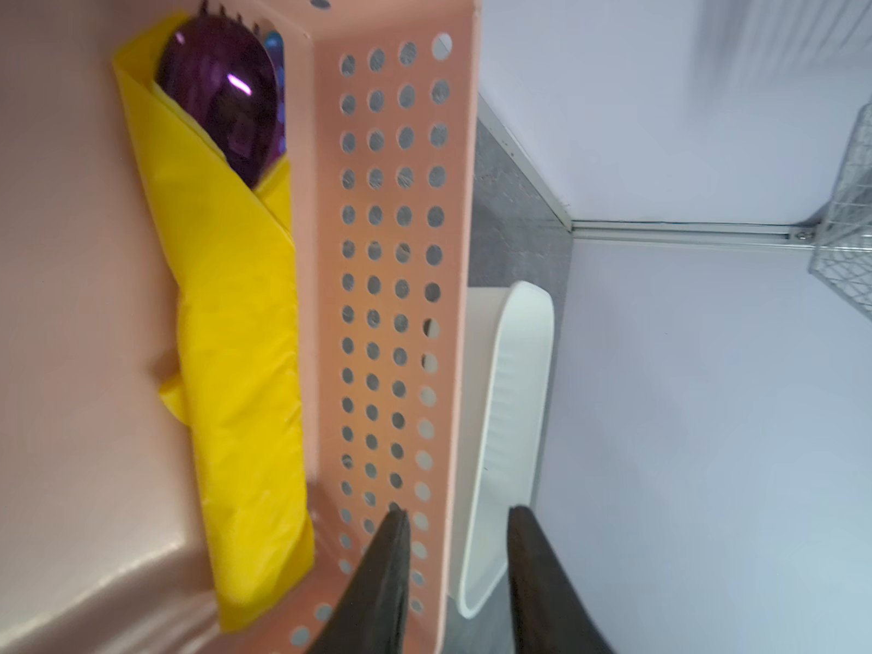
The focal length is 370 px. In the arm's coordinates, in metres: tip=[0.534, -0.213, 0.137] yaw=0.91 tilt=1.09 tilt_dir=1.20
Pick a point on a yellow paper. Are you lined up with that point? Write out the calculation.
Yellow paper: at (232, 393)
Going straight down, the gripper lands at: (230, 443)
Gap right in the picture ≈ 0.003 m
Gap up in the picture ≈ 0.017 m
Picture right, in the arm's axes = (cos(yaw), sin(yaw)) = (cos(0.91), sin(0.91)) = (0.614, 0.790)
Picture up, in the arm's axes = (-sin(yaw), cos(yaw)) = (-0.790, 0.614)
Move = gap right × picture right + gap up × picture up = 0.003 × (0.614, 0.790) + 0.017 × (-0.790, 0.614) = (-0.012, 0.013) m
New position = tip + move = (0.534, -0.213) + (-0.012, 0.013) = (0.522, -0.200) m
Length of the move = √((-0.012)² + 0.013²) = 0.018 m
Lined up (within 0.02 m)? 0.018 < 0.02, so yes
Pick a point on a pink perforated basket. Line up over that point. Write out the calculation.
Pink perforated basket: at (381, 60)
Going straight down, the gripper lands at: (230, 443)
Gap right in the picture ≈ 0.062 m
Gap up in the picture ≈ 0.135 m
Picture right, in the arm's axes = (cos(yaw), sin(yaw)) = (cos(0.91), sin(0.91)) = (0.614, 0.790)
Picture up, in the arm's axes = (-sin(yaw), cos(yaw)) = (-0.790, 0.614)
Move = gap right × picture right + gap up × picture up = 0.062 × (0.614, 0.790) + 0.135 × (-0.790, 0.614) = (-0.069, 0.132) m
New position = tip + move = (0.534, -0.213) + (-0.069, 0.132) = (0.465, -0.081) m
Length of the move = √((-0.069)² + 0.132²) = 0.149 m
Lined up before the move (within 0.02 m)? 0.149 ≥ 0.02, so no
